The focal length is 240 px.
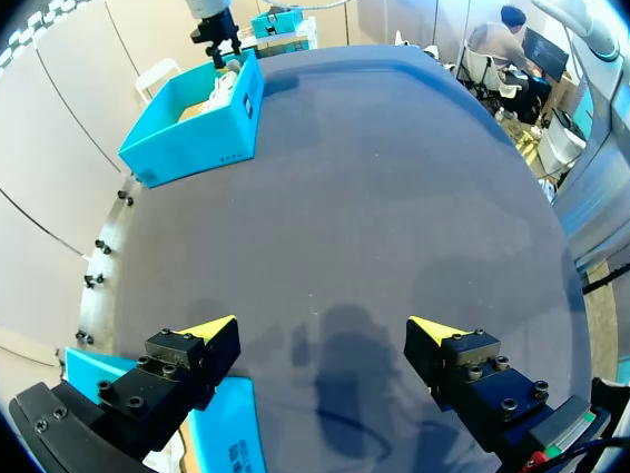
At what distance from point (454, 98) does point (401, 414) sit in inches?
29.55

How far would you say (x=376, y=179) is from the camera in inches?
15.71

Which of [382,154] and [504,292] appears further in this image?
[382,154]

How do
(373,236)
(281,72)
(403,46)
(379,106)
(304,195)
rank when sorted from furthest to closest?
(403,46) > (281,72) > (379,106) > (304,195) > (373,236)

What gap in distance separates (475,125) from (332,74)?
0.456 metres

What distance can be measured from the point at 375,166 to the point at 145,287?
500mm

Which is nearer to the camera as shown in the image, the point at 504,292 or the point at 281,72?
the point at 504,292

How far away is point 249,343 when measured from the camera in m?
0.302

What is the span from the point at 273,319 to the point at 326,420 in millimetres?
162

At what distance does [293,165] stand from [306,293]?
247mm

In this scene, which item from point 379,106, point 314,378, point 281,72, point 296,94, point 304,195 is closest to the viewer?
point 314,378

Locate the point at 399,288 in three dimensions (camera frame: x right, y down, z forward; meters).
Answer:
(0.117, 0.074, 0.310)

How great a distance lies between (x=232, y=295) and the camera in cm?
33.7

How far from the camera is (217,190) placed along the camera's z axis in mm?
438

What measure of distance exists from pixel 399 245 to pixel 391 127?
0.936 ft

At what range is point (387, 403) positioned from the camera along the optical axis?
0.241 metres

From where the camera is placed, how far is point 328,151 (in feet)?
1.456

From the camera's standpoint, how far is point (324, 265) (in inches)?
13.45

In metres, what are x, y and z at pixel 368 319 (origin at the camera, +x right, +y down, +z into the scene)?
(0.072, 0.113, 0.298)

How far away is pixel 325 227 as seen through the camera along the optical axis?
0.369m

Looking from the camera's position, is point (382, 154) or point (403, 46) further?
point (403, 46)

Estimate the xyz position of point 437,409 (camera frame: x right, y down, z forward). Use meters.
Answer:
(0.163, 0.236, 0.222)

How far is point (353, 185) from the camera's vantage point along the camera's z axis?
0.399m
